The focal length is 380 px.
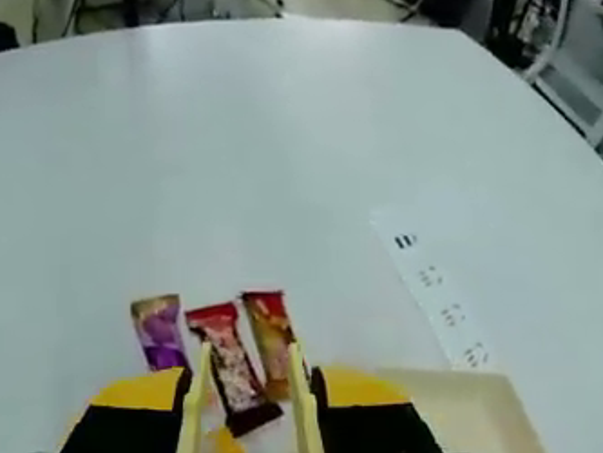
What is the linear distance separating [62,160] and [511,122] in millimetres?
658

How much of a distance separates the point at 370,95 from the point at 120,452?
1.701ft

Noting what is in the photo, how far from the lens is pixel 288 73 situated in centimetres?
50.1

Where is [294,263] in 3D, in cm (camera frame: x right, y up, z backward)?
(-0.6, -3.1, -31.5)

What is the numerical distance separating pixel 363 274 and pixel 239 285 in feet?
0.344

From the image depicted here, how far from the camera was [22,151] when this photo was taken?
31.8cm

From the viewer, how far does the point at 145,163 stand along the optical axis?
345mm

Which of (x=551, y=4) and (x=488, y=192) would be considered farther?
(x=551, y=4)

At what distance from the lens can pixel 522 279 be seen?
35.8 centimetres

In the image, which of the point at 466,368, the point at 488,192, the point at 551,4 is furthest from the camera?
the point at 551,4

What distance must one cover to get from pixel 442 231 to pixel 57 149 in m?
0.406

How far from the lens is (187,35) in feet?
1.721

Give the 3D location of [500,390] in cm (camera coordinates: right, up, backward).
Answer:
(15.6, -12.8, -24.8)

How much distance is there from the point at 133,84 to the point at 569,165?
0.692 m

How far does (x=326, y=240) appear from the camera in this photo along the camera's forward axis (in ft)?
1.108

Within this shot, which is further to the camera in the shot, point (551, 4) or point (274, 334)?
point (551, 4)

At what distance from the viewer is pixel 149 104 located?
1.321 ft

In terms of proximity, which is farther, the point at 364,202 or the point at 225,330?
the point at 364,202

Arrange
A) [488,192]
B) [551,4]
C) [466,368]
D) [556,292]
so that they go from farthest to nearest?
[551,4], [488,192], [556,292], [466,368]

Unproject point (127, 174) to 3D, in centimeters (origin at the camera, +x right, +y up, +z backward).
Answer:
(-16.4, 4.7, -33.3)

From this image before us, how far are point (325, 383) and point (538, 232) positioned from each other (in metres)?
0.426

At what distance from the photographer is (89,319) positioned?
0.797 feet

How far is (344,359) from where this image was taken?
0.895ft
